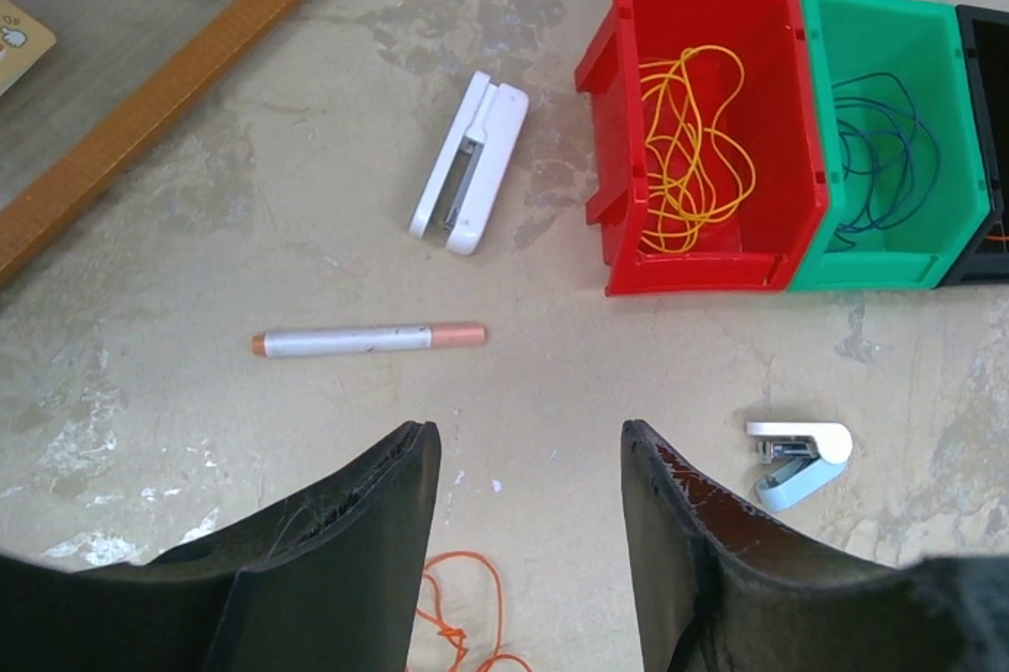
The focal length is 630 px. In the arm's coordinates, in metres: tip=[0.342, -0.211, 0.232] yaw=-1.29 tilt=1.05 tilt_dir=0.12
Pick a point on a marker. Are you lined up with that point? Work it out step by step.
Marker: pixel (299, 343)
Where the gripper would land if lowered vertically: (436, 445)
Gap right in the picture ≈ -0.075 m
Gap up in the picture ≈ 0.052 m
Picture right, in the arm's axes = (cos(yaw), sin(yaw)) = (cos(-1.29), sin(-1.29)) = (0.277, -0.961)
Picture up, in the arm's axes = (-sin(yaw), cos(yaw)) = (0.961, 0.277)
Move = gap right × picture right + gap up × picture up = -0.075 × (0.277, -0.961) + 0.052 × (0.961, 0.277) = (0.029, 0.086) m
Target = tip + move = (0.342, -0.211) + (0.029, 0.086) = (0.371, -0.125) m
Distance to move = √(0.029² + 0.086²) = 0.091 m
Lined up (within 0.02 m)? 0.091 ≥ 0.02, so no
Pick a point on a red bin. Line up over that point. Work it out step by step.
Red bin: pixel (677, 9)
Where the gripper would land if lowered vertically: (436, 445)
Gap right in the picture ≈ 0.120 m
Gap up in the picture ≈ 0.251 m
Picture right, in the arm's axes = (cos(yaw), sin(yaw)) = (cos(-1.29), sin(-1.29)) = (0.277, -0.961)
Picture up, in the arm's axes = (-sin(yaw), cos(yaw)) = (0.961, 0.277)
Move = gap right × picture right + gap up × picture up = 0.120 × (0.277, -0.961) + 0.251 × (0.961, 0.277) = (0.274, -0.046) m
Target = tip + move = (0.342, -0.211) + (0.274, -0.046) = (0.616, -0.257) m
Distance to move = √(0.274² + (-0.046)²) = 0.278 m
Lined up before the move (within 0.02 m)? 0.278 ≥ 0.02, so no
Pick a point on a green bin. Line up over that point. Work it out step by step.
Green bin: pixel (884, 37)
Where the gripper would land if lowered vertically: (436, 445)
Gap right in the picture ≈ 0.275 m
Gap up in the picture ≈ 0.267 m
Picture right, in the arm's axes = (cos(yaw), sin(yaw)) = (cos(-1.29), sin(-1.29)) = (0.277, -0.961)
Picture up, in the arm's axes = (-sin(yaw), cos(yaw)) = (0.961, 0.277)
Move = gap right × picture right + gap up × picture up = 0.275 × (0.277, -0.961) + 0.267 × (0.961, 0.277) = (0.333, -0.190) m
Target = tip + move = (0.342, -0.211) + (0.333, -0.190) = (0.675, -0.401) m
Distance to move = √(0.333² + (-0.190)²) = 0.383 m
Lined up before the move (within 0.02 m)? 0.383 ≥ 0.02, so no
